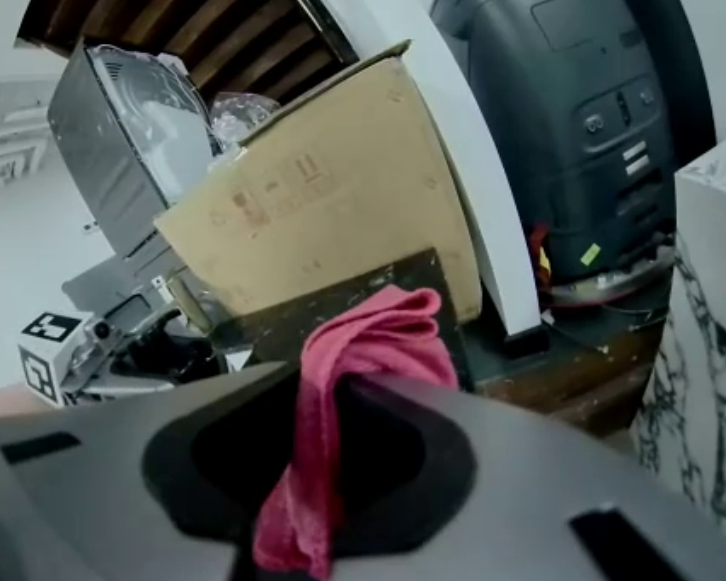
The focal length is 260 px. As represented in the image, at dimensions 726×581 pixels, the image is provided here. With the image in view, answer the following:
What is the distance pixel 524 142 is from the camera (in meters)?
0.57

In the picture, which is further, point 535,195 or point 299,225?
point 535,195

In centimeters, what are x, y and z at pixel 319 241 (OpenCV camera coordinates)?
(-6.6, -7.5, 38.5)

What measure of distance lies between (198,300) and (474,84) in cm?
92.4

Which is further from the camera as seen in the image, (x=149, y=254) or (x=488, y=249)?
(x=149, y=254)

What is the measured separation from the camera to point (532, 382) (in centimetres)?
69.7

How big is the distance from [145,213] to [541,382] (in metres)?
1.38

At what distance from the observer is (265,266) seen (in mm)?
429

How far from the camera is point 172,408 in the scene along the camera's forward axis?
0.199ft

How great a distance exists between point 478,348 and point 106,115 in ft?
4.98

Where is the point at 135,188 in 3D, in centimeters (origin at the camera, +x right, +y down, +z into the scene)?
(-78.5, -32.9, 63.5)

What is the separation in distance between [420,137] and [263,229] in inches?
10.48

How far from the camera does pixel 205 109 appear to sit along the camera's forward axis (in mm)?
861

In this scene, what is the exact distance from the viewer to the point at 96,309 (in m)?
1.45

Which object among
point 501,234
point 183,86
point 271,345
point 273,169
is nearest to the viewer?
point 273,169

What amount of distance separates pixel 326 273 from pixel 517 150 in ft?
2.01

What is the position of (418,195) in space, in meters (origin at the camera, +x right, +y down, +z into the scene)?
(0.079, -0.128, 0.338)

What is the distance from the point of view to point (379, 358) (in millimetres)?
109

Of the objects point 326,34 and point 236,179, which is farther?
point 326,34

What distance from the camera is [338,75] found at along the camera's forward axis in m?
0.23

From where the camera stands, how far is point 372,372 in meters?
0.11

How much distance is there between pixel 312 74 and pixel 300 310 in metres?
2.07

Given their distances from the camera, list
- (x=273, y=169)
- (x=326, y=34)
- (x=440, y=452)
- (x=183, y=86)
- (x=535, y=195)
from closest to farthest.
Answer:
1. (x=440, y=452)
2. (x=273, y=169)
3. (x=535, y=195)
4. (x=183, y=86)
5. (x=326, y=34)
